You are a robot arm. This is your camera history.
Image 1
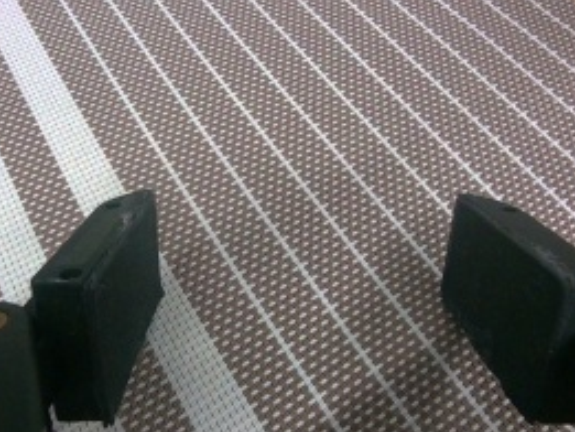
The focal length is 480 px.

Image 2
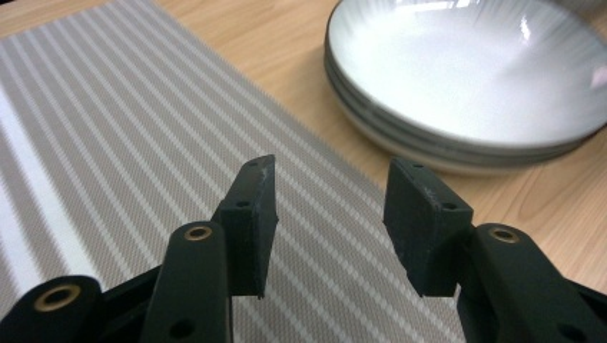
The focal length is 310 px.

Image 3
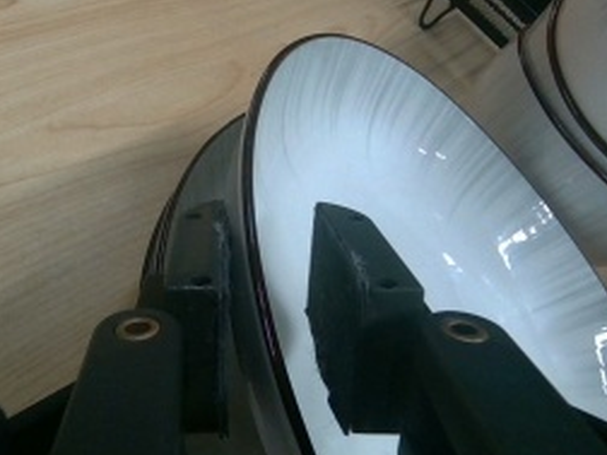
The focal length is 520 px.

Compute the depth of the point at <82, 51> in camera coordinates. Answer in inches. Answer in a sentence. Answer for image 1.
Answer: The camera depth at the point at <82, 51> is 5.3 in.
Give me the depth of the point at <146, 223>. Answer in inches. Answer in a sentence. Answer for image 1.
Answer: The point at <146, 223> sits 3.4 in from the camera.
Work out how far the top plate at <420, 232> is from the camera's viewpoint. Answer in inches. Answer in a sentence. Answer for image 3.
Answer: The top plate at <420, 232> lies at roughly 8.1 in from the camera.
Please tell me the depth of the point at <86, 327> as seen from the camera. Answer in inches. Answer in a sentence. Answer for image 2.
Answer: The point at <86, 327> is at a depth of 2.0 in.
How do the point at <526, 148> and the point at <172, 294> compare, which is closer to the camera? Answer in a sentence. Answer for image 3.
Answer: The point at <526, 148> and the point at <172, 294> differ in depth, and the closer of them is the point at <172, 294>.
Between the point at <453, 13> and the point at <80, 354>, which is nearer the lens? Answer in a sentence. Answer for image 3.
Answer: The nearer to the camera, of the point at <80, 354> and the point at <453, 13>, is the point at <80, 354>.
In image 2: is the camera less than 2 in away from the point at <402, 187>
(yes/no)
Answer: No
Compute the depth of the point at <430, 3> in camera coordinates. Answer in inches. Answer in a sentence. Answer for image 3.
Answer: The distance between the lens and the point at <430, 3> is 13.7 in.
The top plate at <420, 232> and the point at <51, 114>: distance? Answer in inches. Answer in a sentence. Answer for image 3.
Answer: The segment joining the top plate at <420, 232> and the point at <51, 114> has a length of 5.5 in.
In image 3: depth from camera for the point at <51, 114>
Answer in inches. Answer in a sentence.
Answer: The camera is separated from the point at <51, 114> by 6.6 in.
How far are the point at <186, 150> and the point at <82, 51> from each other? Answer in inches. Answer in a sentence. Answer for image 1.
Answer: The Euclidean distance from the point at <186, 150> to the point at <82, 51> measures 1.9 in.
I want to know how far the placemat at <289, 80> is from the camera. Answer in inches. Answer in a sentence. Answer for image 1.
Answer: Looking through the camera, the placemat at <289, 80> is about 5.3 in away.
